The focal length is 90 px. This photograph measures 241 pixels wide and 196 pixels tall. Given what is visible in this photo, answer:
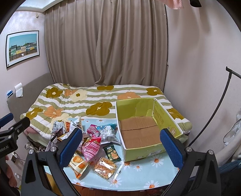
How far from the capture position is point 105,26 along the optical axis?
3.319 feet

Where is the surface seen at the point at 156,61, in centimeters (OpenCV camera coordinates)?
(58.2, -67.7, 131.7)

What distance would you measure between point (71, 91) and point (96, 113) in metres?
0.790

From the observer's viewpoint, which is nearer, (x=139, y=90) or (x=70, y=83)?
(x=139, y=90)

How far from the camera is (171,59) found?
43.42 inches

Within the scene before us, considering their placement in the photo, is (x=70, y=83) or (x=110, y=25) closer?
(x=110, y=25)

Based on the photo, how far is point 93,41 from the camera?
3.884 ft

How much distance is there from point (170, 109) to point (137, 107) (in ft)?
1.708

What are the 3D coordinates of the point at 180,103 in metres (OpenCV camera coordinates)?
(0.759, 0.011, 1.013)

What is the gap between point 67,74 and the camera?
153.1 centimetres

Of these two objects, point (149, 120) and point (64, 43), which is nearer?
point (149, 120)

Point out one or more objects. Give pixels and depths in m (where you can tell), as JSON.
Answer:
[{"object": "cardboard box", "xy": [140, 132], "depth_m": 0.466}, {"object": "small dark green sachet", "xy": [112, 152], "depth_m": 0.372}, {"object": "daisy-print table", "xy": [150, 173], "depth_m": 0.277}, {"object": "pink striped bag", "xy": [91, 147], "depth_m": 0.309}, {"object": "clear-wrapped waffle", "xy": [105, 166]}]

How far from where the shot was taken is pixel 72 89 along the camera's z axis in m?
1.463

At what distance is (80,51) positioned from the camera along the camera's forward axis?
4.162 feet

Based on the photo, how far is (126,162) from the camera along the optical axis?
334mm

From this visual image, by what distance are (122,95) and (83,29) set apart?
49.26 inches

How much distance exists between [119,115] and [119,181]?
0.356 meters

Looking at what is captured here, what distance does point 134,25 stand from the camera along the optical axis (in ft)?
3.378
